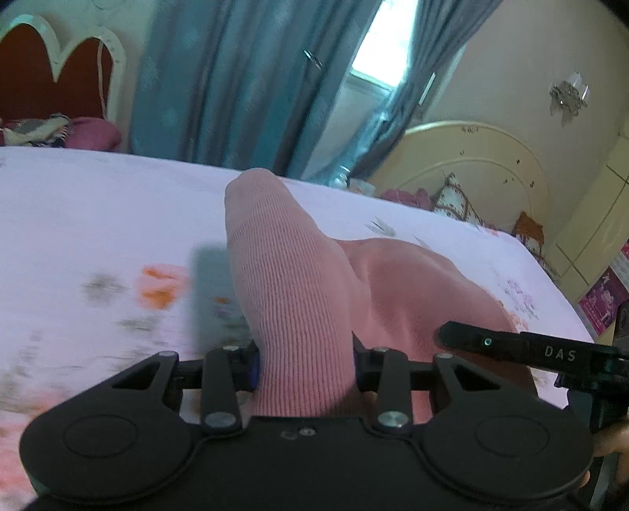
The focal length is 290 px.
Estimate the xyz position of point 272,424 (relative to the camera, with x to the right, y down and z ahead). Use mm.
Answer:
(-8, 36, 60)

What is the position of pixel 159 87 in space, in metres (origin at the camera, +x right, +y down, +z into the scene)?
(-0.613, -0.736, 0.923)

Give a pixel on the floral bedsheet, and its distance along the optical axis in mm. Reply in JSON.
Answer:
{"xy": [79, 204], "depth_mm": 280}

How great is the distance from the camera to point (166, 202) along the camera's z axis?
1.133 feet

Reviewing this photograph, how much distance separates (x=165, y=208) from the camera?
33.6cm

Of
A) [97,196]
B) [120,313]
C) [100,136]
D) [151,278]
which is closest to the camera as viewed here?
[120,313]

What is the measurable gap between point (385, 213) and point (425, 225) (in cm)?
10.4

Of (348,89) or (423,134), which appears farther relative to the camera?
(423,134)

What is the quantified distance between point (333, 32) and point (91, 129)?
1.09 meters

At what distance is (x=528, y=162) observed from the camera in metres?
1.41

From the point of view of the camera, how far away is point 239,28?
0.83 m

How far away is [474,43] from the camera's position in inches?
38.89

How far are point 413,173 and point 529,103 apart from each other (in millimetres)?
967

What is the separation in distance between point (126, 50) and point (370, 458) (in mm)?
1473

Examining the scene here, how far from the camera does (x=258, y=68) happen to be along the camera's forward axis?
3.180 feet

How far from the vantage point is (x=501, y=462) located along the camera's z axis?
1.56 inches

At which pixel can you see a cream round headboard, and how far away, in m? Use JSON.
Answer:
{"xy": [480, 165], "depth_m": 1.411}

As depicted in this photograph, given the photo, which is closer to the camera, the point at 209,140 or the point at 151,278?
the point at 151,278

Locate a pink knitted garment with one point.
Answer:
(299,299)

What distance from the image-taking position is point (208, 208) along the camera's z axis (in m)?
0.37
